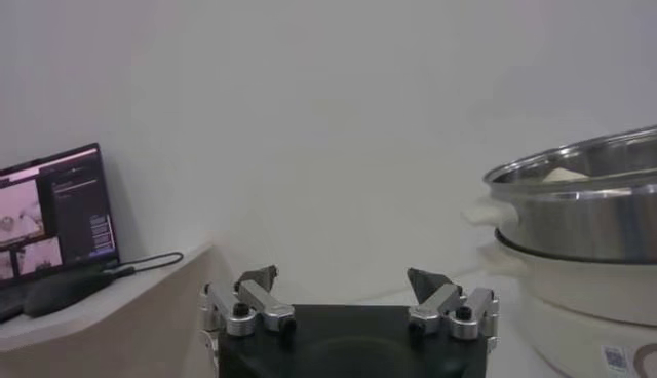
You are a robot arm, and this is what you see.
depth from camera for the spot at pixel (597, 117)
Options: 63 cm | 88 cm
Answer: 63 cm
Where along the depth axis is the spot at pixel (76, 29), counting from the camera?
Options: 70 cm | 40 cm | 121 cm
Answer: 70 cm
From the spot at pixel (557, 81), how far is the steamer at (575, 206)?
Options: 30 cm | 19 cm | 46 cm | 13 cm
Answer: 46 cm
Determine the additional camera distance of the spot at pixel (511, 338) over the steamer at (575, 206).
Options: 16 cm | 50 cm | 23 cm | 34 cm
Answer: 16 cm
Give an estimate of the distance between the spot at pixel (597, 117) and the spot at pixel (200, 123).
Options: 45 cm | 77 cm
Answer: 77 cm
The spot at pixel (511, 338) is how far from the spot at pixel (76, 29)?
Options: 195 cm | 97 cm | 390 cm | 782 cm
Answer: 97 cm
